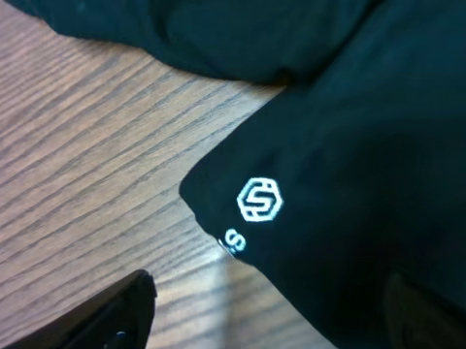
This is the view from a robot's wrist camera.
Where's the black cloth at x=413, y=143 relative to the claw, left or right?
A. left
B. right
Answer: B
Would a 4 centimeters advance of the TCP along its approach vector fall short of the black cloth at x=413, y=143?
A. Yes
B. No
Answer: A
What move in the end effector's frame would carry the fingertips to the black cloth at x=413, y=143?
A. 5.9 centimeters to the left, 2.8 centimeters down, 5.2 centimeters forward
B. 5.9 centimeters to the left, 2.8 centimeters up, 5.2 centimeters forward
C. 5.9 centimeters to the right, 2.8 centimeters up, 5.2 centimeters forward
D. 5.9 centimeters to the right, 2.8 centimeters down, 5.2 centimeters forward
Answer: C
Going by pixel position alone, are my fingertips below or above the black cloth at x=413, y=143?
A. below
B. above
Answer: A
